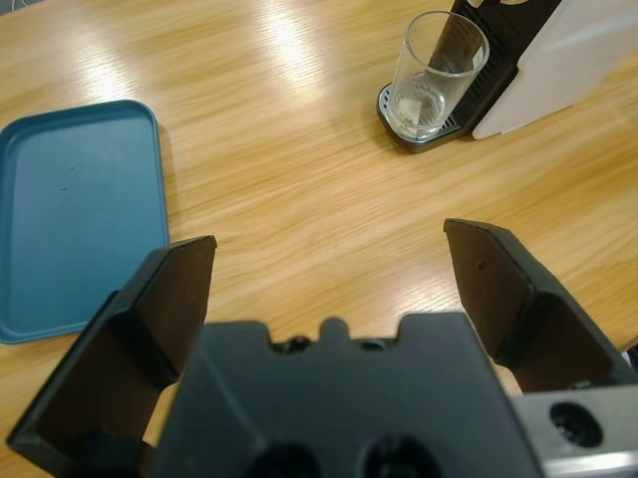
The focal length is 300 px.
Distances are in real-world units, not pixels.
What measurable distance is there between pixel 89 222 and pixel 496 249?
34.9 centimetres

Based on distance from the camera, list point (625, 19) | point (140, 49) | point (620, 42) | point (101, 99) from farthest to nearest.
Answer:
1. point (140, 49)
2. point (101, 99)
3. point (620, 42)
4. point (625, 19)

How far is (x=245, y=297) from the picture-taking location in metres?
0.283

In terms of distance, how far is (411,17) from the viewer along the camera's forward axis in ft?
1.311

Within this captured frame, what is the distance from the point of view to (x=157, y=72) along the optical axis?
345 mm

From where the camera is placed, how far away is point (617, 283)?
31.7 centimetres

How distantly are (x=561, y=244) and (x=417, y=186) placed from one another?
0.171m

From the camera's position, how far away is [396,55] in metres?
0.379

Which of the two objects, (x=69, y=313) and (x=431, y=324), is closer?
(x=431, y=324)

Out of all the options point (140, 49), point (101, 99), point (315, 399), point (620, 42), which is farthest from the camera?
point (140, 49)

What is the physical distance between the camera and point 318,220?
0.310m

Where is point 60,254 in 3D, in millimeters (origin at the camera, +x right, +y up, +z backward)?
(-253, 3, -279)

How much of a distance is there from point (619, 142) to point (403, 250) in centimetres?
33.4

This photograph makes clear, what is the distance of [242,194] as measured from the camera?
1.021 ft

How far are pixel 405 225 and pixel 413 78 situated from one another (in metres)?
0.136

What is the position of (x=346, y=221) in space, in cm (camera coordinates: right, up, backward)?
(2.2, 3.9, -31.2)

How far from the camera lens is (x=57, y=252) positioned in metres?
0.279

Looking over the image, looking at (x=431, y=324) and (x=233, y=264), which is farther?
(x=233, y=264)

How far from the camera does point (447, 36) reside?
270 mm

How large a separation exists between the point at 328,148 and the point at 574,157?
0.302 meters

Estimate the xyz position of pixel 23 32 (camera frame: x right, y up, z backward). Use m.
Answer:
(-0.384, 0.287, -0.348)

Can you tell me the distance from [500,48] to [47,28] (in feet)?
1.714

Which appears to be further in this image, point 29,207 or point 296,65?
point 296,65
